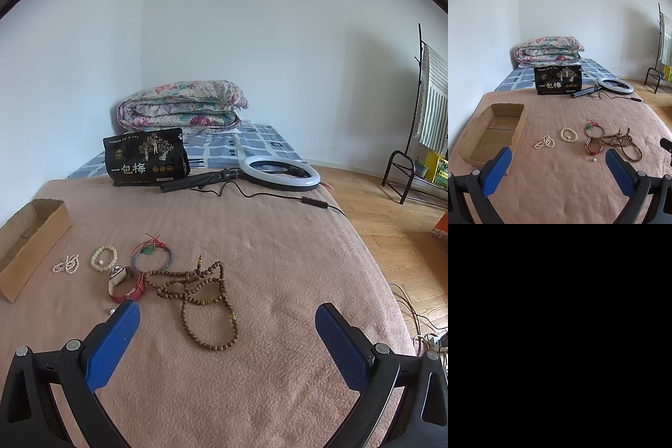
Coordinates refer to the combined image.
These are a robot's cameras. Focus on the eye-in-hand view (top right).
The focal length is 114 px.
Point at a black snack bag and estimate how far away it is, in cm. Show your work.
Location: (558, 80)
Endpoints: (534, 80), (582, 79)
Apparent size = √((582 - 534)² + (80 - 79)²) = 48 px
True size ≈ 23.9 cm
Depth = focal length × true size / apparent size = 114 × 23.9 / 48 = 56.8 cm
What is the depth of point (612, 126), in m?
0.395
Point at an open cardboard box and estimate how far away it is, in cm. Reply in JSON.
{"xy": [494, 133], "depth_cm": 37.5}
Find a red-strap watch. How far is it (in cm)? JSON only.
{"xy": [593, 145], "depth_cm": 33.5}
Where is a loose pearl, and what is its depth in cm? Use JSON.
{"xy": [595, 160], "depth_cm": 29.2}
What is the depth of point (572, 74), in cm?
53.8
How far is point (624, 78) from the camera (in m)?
1.761
